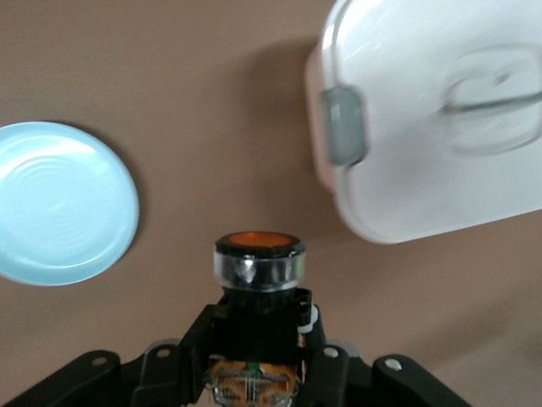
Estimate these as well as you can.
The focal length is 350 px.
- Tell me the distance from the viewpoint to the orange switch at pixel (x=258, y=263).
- around 12.2 cm
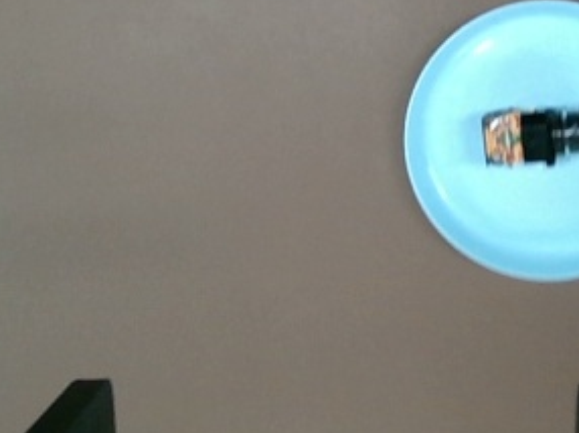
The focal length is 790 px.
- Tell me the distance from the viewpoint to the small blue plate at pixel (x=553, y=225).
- around 51.7 cm
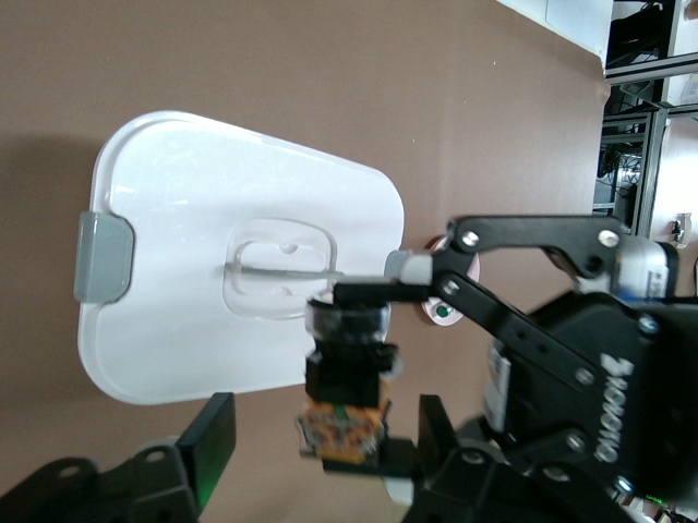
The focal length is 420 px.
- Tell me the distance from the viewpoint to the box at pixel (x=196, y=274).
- around 34.8 cm
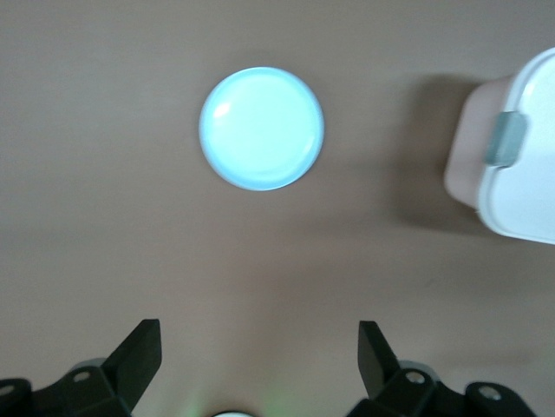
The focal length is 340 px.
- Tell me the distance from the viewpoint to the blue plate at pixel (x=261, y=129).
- around 52.8 cm
